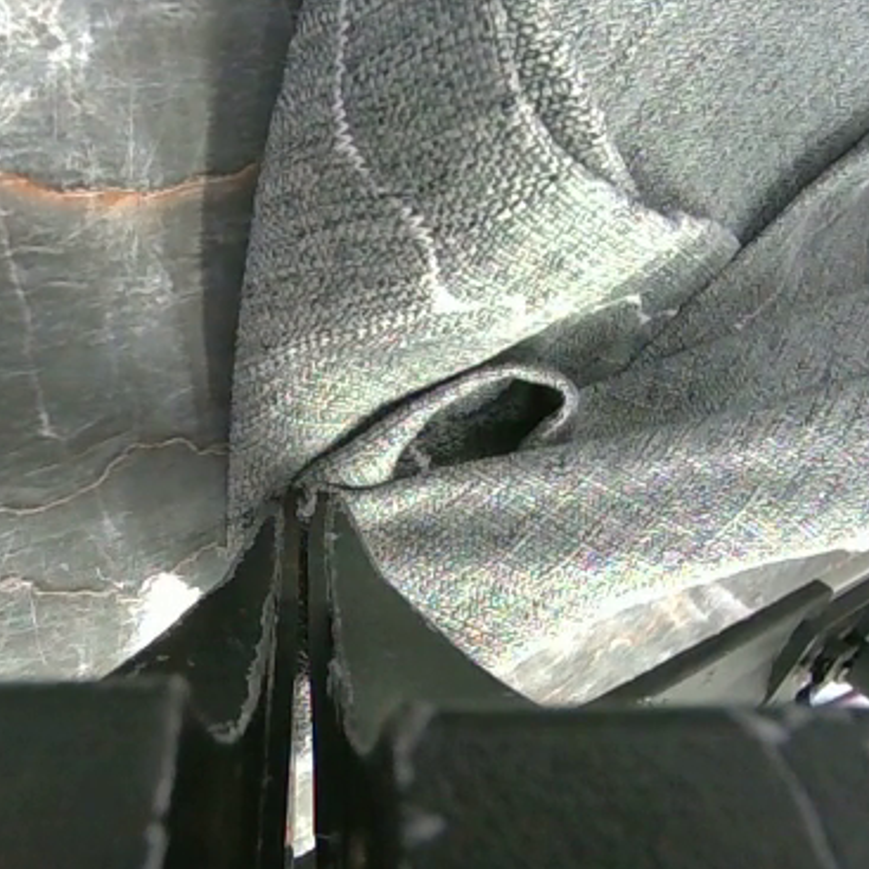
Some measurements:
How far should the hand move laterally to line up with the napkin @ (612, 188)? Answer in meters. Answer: right by 0.038m
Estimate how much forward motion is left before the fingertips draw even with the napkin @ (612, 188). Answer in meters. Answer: 0.012m
